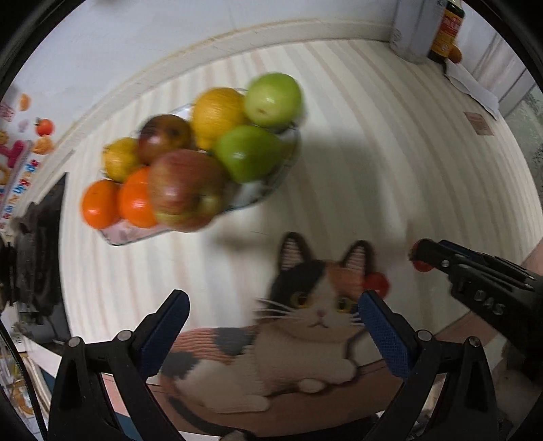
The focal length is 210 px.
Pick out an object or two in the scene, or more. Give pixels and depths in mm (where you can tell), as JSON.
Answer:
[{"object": "small brown card", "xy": [479, 122]}, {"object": "glass plate", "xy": [251, 200]}, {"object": "pale container", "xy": [412, 30]}, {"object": "white paper", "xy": [471, 88]}, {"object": "dark bottle", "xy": [447, 30]}, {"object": "cat mat", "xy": [281, 343], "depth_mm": 179}]

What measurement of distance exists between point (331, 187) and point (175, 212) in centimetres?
14.7

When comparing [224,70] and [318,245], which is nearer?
[318,245]

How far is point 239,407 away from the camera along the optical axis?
167 mm

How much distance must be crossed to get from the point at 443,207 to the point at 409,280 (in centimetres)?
9.7

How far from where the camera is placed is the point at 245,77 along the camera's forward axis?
24.5cm

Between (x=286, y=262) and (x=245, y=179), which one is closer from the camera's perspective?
(x=245, y=179)

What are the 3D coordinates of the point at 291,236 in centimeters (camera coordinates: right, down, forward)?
(1.8, 0.6, 19.6)

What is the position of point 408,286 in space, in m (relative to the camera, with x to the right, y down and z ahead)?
(0.137, 0.057, 0.172)

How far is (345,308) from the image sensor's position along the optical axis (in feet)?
0.582

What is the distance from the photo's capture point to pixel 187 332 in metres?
0.191

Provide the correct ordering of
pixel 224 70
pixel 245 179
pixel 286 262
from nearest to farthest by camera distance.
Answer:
pixel 245 179 → pixel 286 262 → pixel 224 70

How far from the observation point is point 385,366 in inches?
6.25

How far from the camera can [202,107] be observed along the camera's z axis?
164mm

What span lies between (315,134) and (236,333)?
0.748 ft

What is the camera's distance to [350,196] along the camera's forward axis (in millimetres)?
196

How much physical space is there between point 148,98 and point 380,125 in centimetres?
37.8

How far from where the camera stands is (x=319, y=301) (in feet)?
0.597
